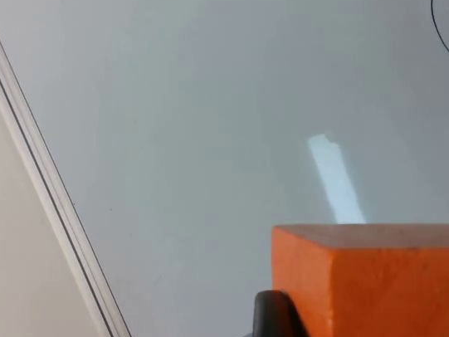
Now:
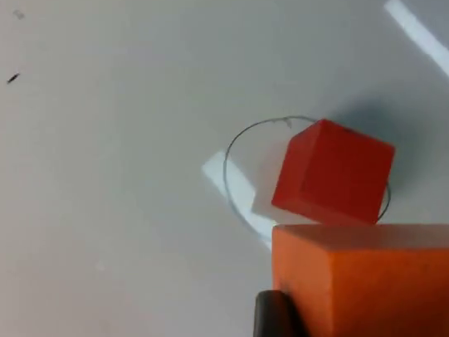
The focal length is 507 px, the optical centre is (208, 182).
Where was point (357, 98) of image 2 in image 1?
out of view
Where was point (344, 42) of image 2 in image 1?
out of view
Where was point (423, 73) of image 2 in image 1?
out of view
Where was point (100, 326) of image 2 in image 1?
[273, 85]
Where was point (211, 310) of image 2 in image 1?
[369, 108]
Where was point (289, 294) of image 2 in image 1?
on the gripper
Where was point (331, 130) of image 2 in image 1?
out of view
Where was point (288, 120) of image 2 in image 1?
out of view
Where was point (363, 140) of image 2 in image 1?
out of view
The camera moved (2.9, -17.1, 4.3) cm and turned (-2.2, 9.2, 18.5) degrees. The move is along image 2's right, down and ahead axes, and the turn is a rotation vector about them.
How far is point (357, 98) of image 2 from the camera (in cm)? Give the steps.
Same point in image 1: out of view, so can't triangulate
Depth by eye ≈ 37.1 cm
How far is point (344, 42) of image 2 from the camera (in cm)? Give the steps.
Same point in image 1: out of view, so can't triangulate
Depth by eye ≈ 37.8 cm
